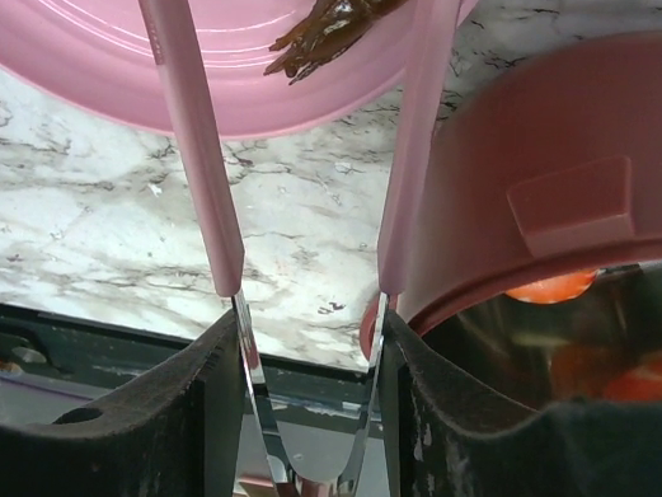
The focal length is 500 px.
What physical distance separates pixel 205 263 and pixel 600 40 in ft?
0.778

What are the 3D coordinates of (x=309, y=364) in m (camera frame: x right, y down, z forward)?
(-0.018, 0.094, 0.407)

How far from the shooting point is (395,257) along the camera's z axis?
0.125m

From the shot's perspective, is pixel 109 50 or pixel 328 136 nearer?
pixel 109 50

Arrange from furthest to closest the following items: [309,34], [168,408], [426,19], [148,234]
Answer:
[148,234], [309,34], [426,19], [168,408]

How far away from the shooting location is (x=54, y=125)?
0.233 meters

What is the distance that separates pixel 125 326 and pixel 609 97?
37.9 centimetres

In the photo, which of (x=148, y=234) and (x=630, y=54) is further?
(x=148, y=234)

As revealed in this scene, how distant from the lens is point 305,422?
1.679 ft

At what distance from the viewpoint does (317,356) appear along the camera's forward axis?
388mm

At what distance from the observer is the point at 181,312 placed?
36.3cm

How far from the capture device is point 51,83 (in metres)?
0.179

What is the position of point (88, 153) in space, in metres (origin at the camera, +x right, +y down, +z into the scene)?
(-0.119, -0.047, 0.244)

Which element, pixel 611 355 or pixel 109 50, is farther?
pixel 611 355

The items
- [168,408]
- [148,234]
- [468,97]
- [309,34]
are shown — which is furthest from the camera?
[148,234]

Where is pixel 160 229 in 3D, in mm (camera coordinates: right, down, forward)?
(-97, -11, 286)

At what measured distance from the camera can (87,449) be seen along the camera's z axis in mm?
48

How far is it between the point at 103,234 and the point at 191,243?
55mm

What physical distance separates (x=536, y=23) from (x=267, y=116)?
0.096m

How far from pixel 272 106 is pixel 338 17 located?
4.0 centimetres

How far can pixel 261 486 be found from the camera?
0.752 m

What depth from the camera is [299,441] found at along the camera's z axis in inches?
22.53
